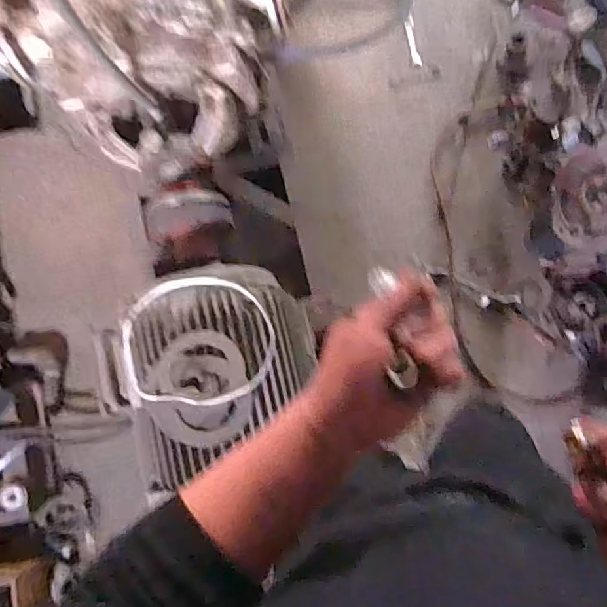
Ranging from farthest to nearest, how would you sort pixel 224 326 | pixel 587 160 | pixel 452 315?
pixel 452 315 → pixel 587 160 → pixel 224 326

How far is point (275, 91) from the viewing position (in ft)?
5.172

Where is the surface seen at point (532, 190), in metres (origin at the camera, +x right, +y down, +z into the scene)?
(0.710, -0.350, 1.477)

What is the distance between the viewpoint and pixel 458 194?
1.534 m

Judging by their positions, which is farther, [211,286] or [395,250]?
[395,250]

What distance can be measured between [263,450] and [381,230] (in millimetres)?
1290

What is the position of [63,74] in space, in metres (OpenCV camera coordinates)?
(-0.505, -0.494, 1.191)

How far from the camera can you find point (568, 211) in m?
1.174

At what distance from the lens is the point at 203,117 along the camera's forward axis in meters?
1.203

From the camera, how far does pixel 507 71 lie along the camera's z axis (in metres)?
1.535

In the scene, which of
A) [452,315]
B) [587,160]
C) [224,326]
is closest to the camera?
[224,326]

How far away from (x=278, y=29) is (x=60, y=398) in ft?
3.886

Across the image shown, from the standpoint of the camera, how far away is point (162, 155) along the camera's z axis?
3.816 ft

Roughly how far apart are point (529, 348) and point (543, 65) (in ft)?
2.924

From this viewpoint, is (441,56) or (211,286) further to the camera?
(441,56)

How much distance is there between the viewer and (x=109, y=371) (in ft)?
3.602

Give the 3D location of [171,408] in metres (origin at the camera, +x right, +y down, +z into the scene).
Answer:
(-0.232, 0.192, 0.965)

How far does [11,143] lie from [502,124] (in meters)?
1.579

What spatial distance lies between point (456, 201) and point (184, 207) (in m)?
0.827

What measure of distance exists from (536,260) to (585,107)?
1.744 feet

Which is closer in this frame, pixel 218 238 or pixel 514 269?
pixel 218 238

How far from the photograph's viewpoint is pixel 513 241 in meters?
1.492

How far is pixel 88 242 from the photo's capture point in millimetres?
1636
